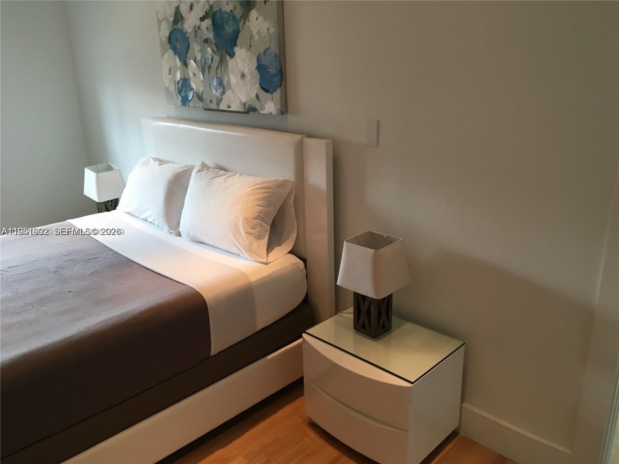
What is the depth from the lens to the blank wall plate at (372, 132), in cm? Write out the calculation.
Edge pixels: (372, 118), (371, 147)
True span across the view ≈ 11.9 cm
Span in pixels = √((372 − 371)² + (147 − 118)²) = 29 px
Focal length ≈ 520 px
Depth = focal length × true span ÷ span in pixels = 520 × 11.9 ÷ 29 = 213.4 cm
